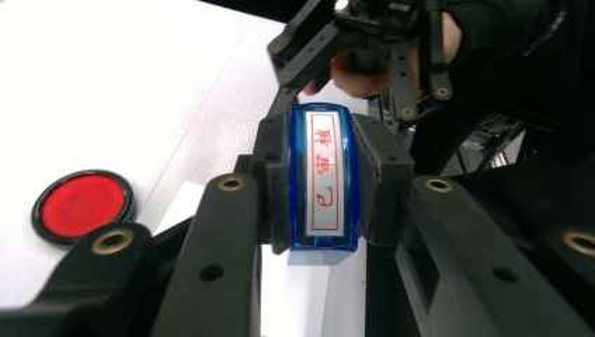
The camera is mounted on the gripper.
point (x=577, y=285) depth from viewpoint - 5.6 cm.
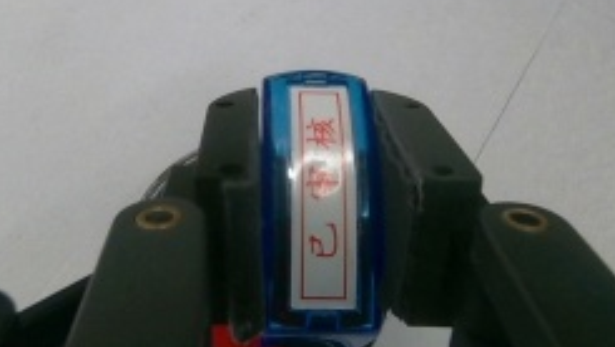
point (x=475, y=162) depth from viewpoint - 17.4 cm.
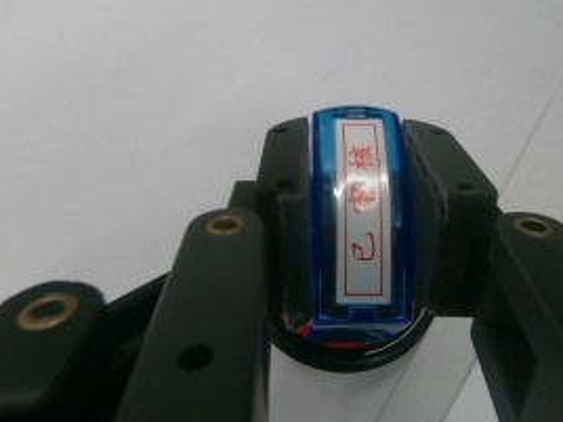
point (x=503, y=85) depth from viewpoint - 19.6 cm.
